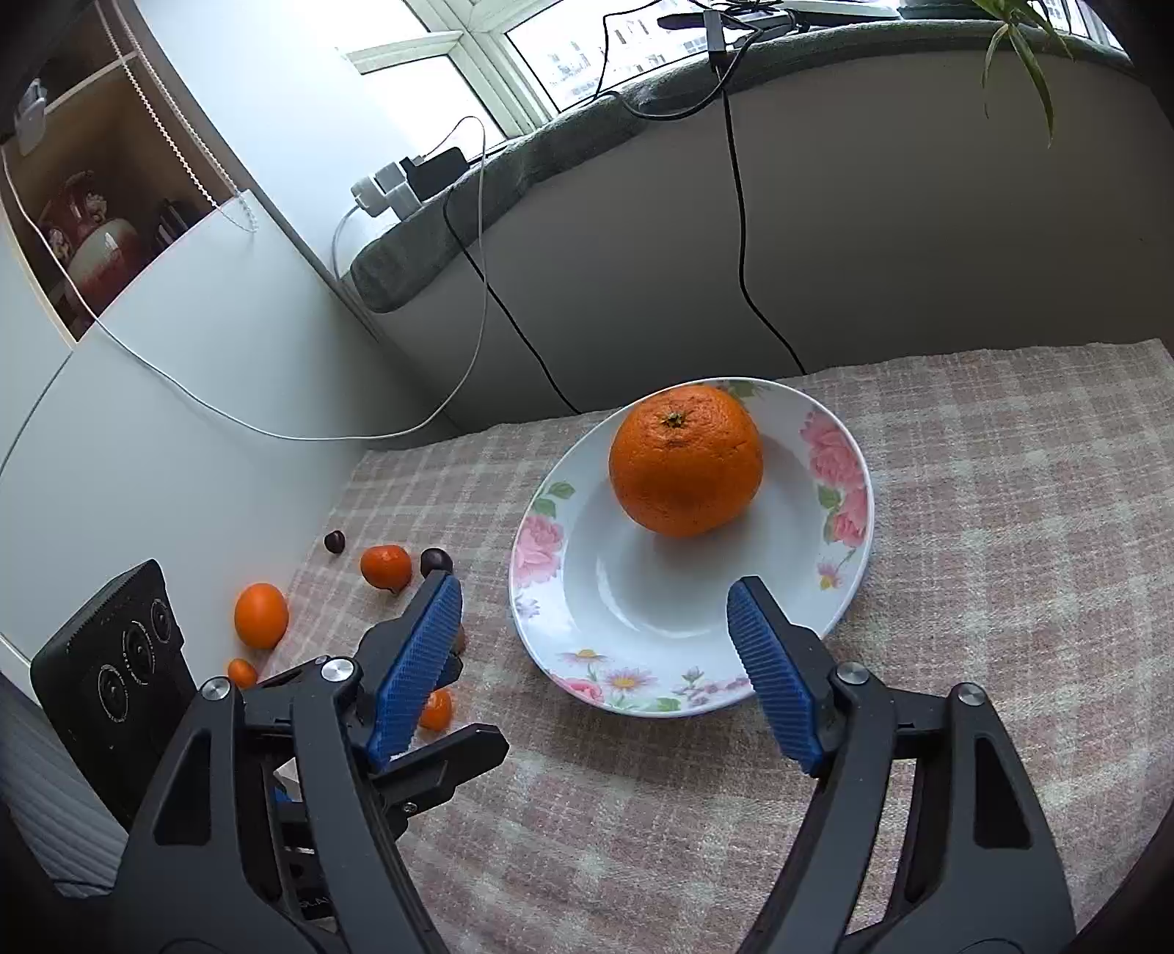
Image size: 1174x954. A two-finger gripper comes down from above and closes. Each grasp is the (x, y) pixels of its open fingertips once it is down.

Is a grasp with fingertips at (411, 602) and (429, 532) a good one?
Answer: No

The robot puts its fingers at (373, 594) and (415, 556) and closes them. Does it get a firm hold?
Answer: Yes

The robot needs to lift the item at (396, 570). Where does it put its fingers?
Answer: [[386, 606], [406, 539]]

